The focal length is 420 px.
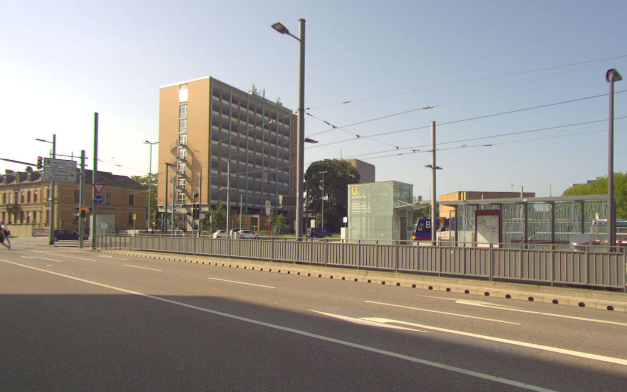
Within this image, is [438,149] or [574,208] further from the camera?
[438,149]

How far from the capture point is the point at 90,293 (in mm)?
9376

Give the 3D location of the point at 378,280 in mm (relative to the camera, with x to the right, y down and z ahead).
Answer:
(1885, 2373, 11928)

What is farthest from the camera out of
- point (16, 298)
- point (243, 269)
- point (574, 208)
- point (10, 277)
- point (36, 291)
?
point (574, 208)

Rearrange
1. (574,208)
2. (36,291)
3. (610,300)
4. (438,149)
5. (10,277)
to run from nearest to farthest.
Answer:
(610,300) < (36,291) < (10,277) < (574,208) < (438,149)

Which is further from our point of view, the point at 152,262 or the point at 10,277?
the point at 152,262

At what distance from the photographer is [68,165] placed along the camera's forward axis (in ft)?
102

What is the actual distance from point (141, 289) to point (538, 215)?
57.7ft

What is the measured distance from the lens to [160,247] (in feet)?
74.0

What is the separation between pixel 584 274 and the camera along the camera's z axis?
8.86 m

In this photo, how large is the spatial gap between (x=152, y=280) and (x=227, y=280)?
2047mm

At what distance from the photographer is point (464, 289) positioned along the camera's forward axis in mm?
10145

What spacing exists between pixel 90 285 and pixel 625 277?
12.2 meters

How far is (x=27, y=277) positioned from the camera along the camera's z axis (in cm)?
1236

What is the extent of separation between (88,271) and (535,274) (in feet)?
44.2

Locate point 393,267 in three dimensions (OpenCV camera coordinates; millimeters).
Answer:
(2385, 2076, 12352)

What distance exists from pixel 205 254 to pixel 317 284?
30.2 ft

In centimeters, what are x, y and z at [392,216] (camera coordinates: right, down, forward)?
(489, 121, 2559)

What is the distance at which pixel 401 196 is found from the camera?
26650mm

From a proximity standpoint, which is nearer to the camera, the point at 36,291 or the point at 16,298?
the point at 16,298

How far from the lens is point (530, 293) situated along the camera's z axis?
9.30 m

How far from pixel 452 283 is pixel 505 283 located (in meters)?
1.37

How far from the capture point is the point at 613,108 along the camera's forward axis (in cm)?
880
